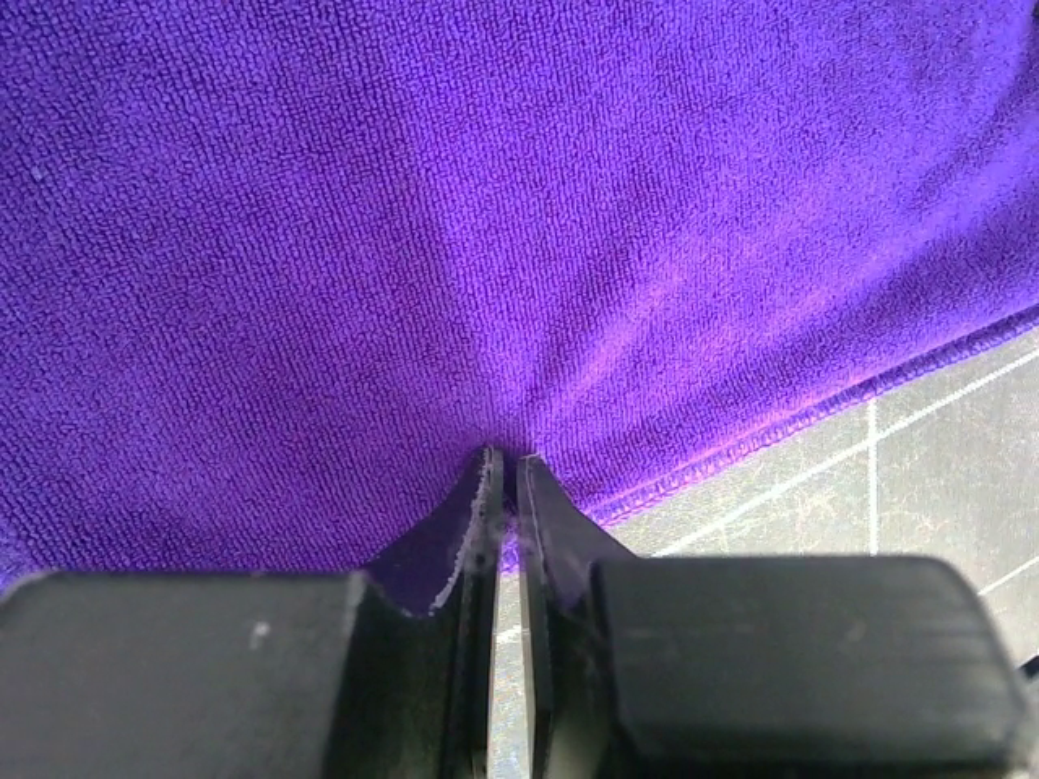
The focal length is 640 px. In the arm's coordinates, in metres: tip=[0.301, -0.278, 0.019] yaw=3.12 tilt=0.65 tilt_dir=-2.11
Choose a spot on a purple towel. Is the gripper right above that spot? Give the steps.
Purple towel: pixel (327, 247)
Spot straight below the gripper: (500, 463)
Offset right in the image ≈ -0.036 m
Offset up in the image ≈ 0.051 m
Image right, in the arm's axes = (cos(yaw), sin(yaw)) = (cos(3.12), sin(3.12)) = (-1.000, 0.022)
Image up, in the arm's axes = (-sin(yaw), cos(yaw)) = (-0.022, -1.000)
Move = offset right × image right + offset up × image up = -0.036 × (-1.000, 0.022) + 0.051 × (-0.022, -1.000) = (0.035, -0.052) m
Goal = tip + move = (0.301, -0.278) + (0.035, -0.052) = (0.336, -0.330) m
Distance to move = √(0.035² + (-0.052)²) = 0.063 m
Lined up (within 0.02 m)? 0.063 ≥ 0.02, so no
